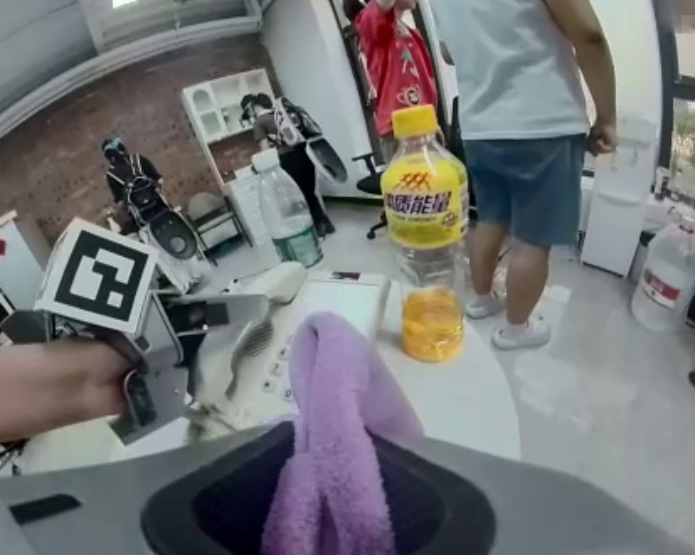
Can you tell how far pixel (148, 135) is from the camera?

88.7 in

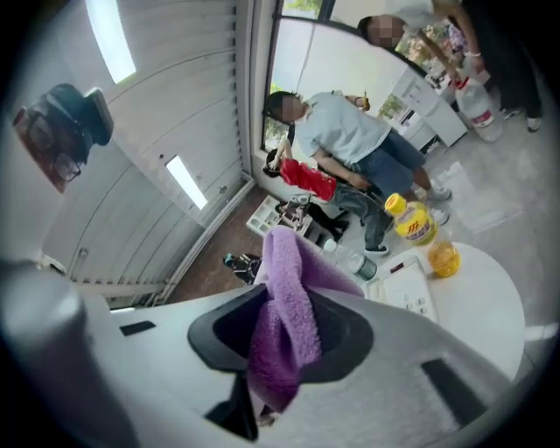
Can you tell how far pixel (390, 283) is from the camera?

10.1 in

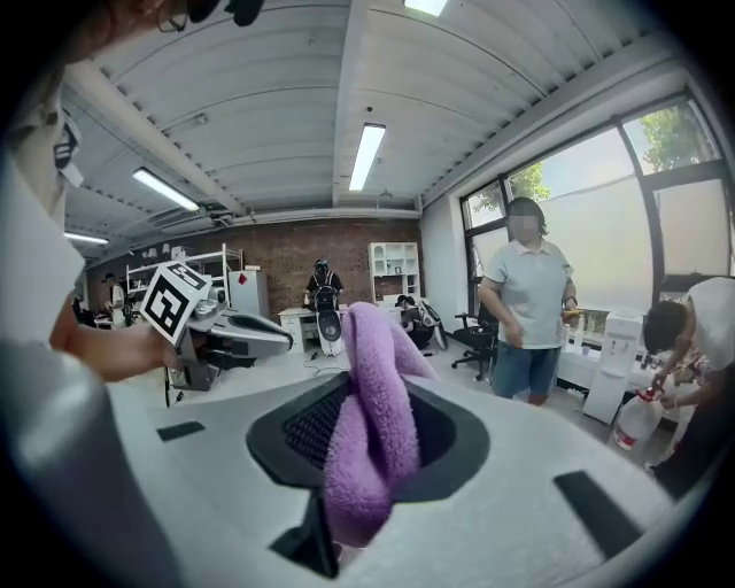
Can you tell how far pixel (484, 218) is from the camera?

98.8 in

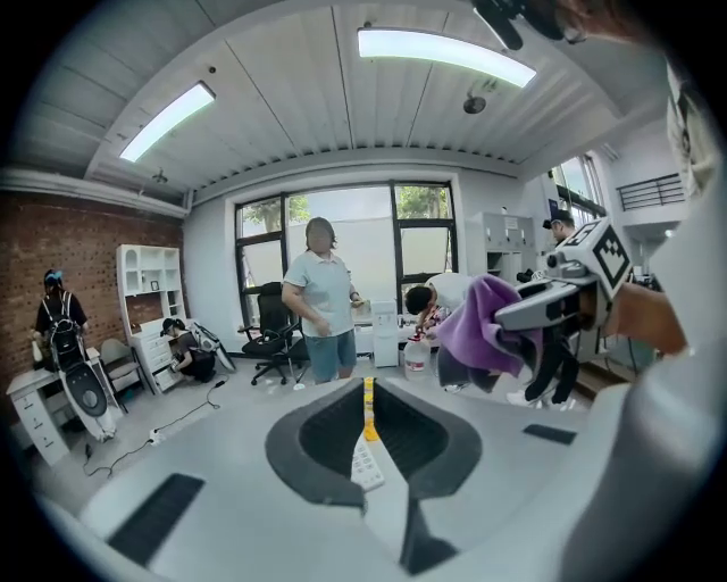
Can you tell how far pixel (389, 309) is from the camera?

79.7 in

